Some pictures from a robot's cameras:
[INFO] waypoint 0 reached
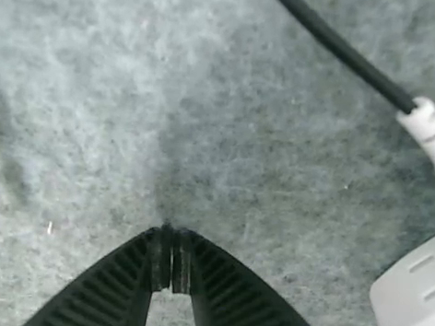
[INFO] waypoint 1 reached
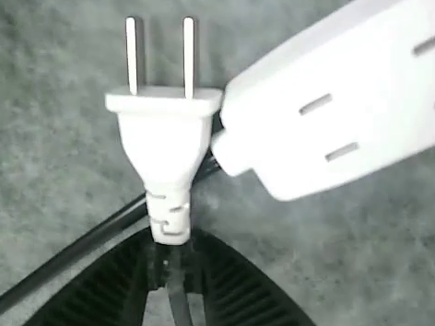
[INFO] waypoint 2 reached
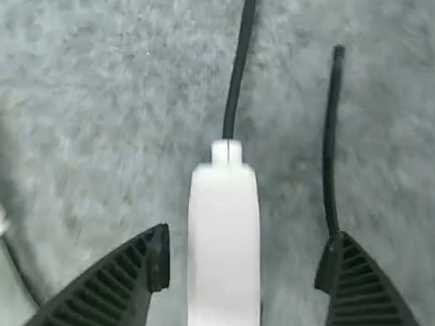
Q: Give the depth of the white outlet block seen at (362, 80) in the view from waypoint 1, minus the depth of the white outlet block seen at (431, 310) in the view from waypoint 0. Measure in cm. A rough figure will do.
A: -2
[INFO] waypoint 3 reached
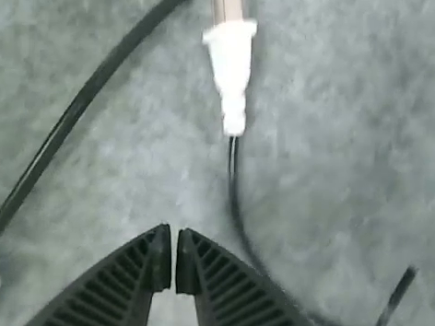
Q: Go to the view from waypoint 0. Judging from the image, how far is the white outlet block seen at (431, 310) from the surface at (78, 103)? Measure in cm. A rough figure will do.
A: 10
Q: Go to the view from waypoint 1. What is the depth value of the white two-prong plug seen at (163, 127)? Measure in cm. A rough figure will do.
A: 9
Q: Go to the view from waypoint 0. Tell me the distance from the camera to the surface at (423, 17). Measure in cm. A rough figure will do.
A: 10
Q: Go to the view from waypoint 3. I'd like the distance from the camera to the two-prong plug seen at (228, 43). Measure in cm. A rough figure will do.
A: 16
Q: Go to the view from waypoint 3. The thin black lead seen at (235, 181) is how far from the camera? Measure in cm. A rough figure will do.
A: 18
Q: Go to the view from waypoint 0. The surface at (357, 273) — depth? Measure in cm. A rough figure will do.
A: 13
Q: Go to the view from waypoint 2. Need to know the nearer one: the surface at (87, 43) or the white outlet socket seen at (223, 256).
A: white outlet socket seen at (223, 256)
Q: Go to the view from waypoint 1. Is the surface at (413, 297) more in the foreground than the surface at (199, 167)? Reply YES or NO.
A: NO
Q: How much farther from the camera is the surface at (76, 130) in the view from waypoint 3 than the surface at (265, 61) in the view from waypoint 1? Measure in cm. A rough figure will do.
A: 7
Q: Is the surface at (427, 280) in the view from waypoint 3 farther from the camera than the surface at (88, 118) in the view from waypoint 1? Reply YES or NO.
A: YES
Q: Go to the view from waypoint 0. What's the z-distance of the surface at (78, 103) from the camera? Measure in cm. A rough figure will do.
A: 10
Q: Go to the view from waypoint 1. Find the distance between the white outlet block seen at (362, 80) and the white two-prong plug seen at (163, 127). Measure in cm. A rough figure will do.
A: 4
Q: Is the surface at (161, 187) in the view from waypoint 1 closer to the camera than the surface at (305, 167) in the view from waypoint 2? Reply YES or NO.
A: YES
